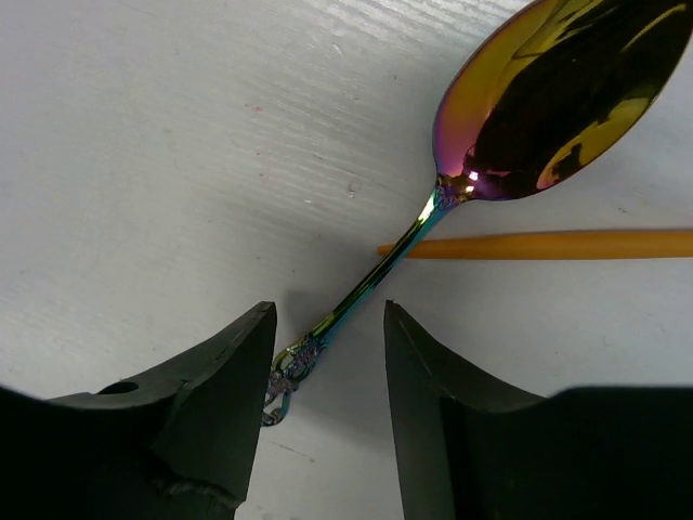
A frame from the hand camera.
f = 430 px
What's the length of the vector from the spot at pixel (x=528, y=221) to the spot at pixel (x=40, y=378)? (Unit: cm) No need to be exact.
23 cm
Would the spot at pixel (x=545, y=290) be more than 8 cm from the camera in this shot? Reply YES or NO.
YES
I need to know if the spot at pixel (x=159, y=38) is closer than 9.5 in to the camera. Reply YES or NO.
YES
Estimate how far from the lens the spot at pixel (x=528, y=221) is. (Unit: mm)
132 mm
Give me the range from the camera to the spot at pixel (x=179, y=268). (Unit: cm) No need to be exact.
16 cm
